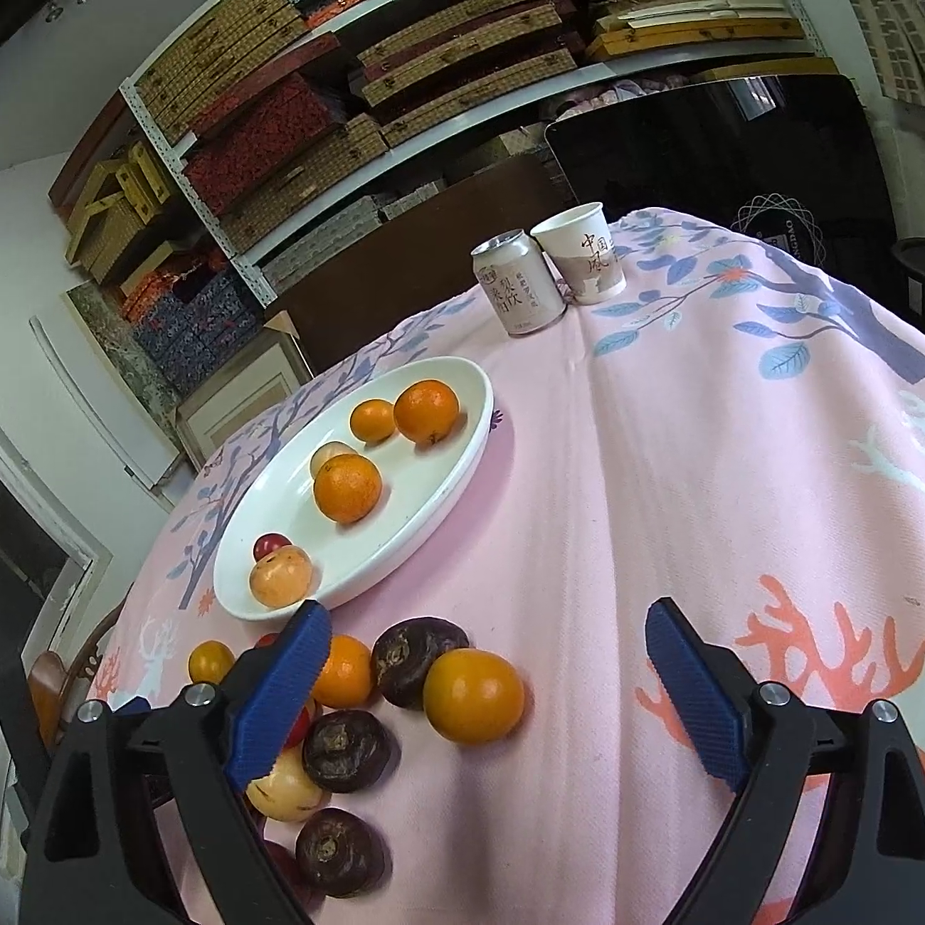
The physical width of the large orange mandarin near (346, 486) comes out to 4.7 cm.
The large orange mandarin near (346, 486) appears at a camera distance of 27.0 cm.
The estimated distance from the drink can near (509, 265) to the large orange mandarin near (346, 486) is 23.3 cm.
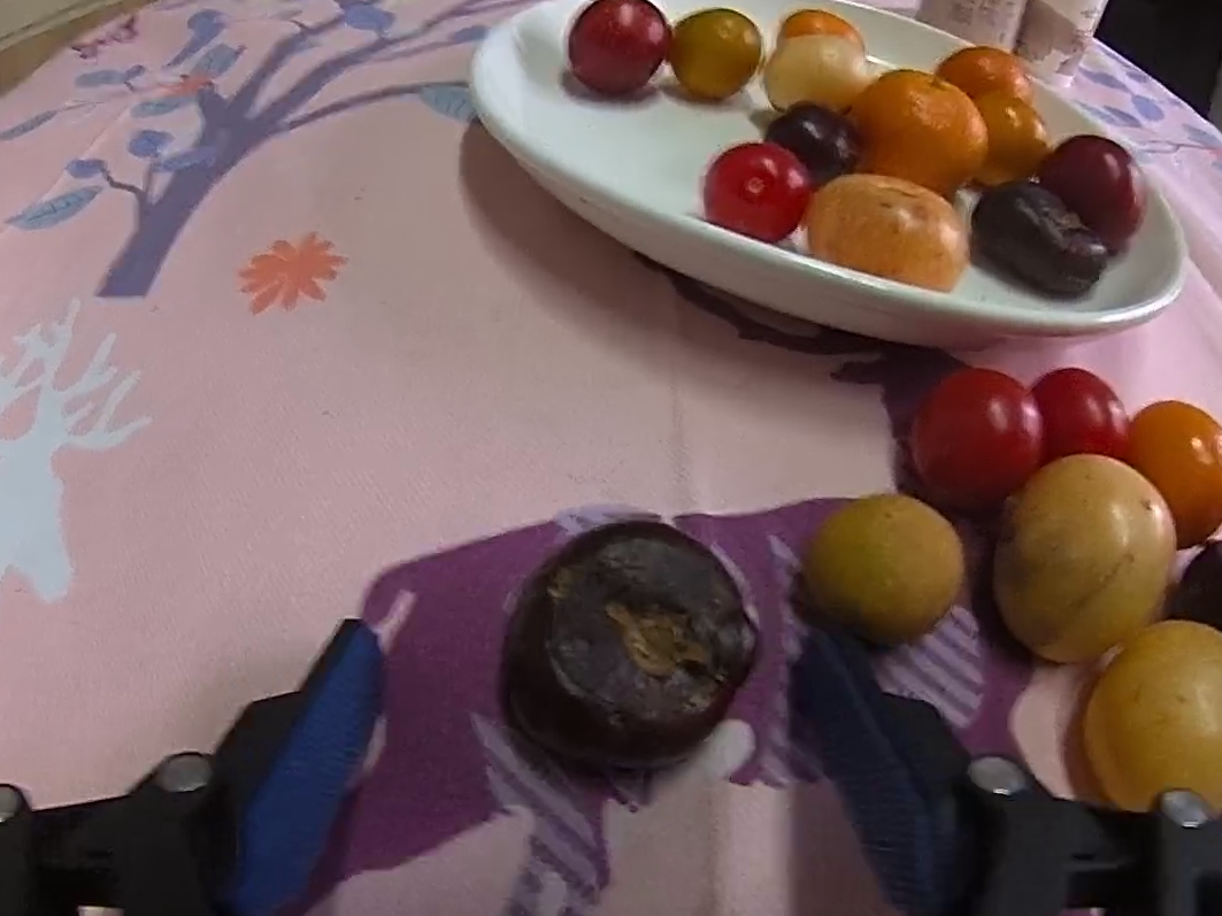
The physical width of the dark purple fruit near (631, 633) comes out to 3.6 cm.
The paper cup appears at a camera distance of 29.9 cm.
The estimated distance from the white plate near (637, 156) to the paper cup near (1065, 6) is 34.4 cm.
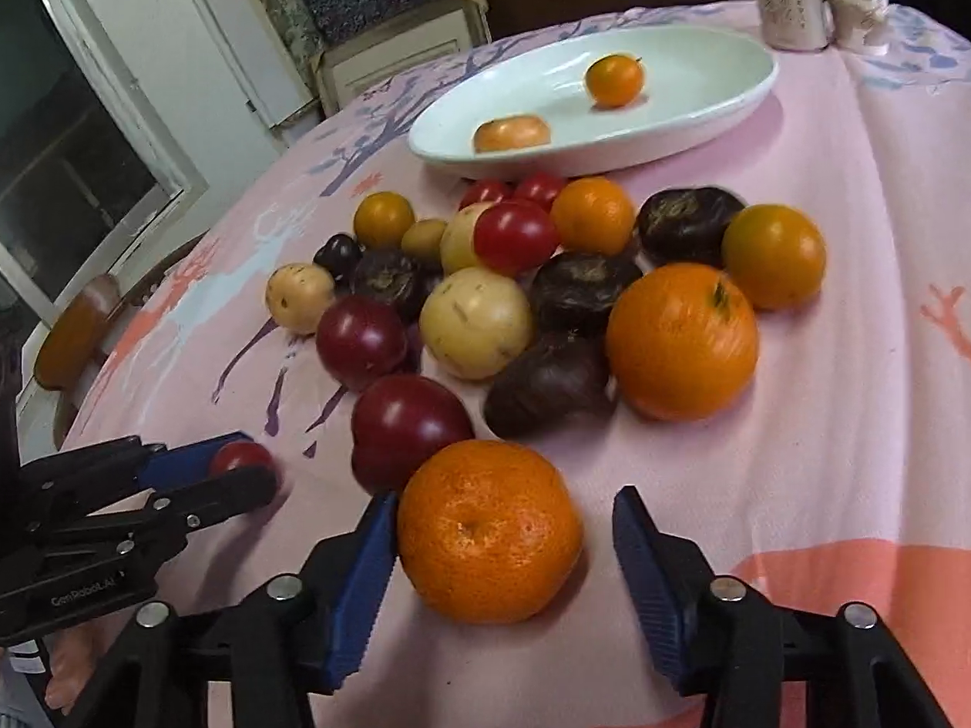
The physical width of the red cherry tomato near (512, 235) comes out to 2.9 cm.
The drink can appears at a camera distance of 26.8 cm.
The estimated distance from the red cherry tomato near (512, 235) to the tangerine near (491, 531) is 10.5 cm.
